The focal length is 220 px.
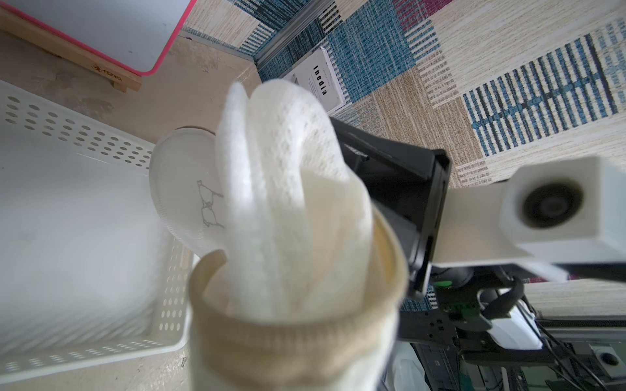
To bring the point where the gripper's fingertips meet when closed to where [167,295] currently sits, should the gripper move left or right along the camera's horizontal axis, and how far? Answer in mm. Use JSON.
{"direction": "left", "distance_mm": 201}

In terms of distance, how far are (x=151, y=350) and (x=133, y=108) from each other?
1.477 feet

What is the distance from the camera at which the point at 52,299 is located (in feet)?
0.841

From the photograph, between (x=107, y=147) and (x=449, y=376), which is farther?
(x=107, y=147)

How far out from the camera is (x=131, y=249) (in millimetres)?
330

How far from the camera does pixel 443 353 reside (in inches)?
2.89

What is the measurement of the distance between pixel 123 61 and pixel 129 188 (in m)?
0.181

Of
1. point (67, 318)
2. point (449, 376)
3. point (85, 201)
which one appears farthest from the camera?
point (85, 201)

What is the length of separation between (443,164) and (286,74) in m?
0.738

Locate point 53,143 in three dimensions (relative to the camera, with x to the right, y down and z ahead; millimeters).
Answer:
(-330, -58, 290)

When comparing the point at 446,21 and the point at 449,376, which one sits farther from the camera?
the point at 446,21

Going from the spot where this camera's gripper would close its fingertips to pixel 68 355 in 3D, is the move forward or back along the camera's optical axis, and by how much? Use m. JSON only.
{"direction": "forward", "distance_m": 0.149}

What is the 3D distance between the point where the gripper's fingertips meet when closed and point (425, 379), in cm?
93.6

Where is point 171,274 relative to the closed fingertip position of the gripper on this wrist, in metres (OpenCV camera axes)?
(-0.202, 0.072, 0.243)

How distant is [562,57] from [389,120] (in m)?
0.350

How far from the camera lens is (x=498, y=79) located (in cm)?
51.2

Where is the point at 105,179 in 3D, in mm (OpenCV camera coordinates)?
(-295, -15, 328)

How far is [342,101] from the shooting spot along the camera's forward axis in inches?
26.97

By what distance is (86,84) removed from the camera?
0.343 metres

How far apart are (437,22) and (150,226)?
0.757m

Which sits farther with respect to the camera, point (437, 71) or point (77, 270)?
point (437, 71)

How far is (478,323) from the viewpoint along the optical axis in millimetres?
222

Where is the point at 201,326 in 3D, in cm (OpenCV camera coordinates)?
(-3.5, 4.4, 7.5)

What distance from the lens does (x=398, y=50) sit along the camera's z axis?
59.5 cm

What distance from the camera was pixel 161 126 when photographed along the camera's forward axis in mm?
425

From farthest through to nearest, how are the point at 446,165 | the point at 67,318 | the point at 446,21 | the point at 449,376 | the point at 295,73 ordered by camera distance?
the point at 295,73 > the point at 446,21 > the point at 67,318 > the point at 446,165 > the point at 449,376

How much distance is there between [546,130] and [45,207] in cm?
90.8
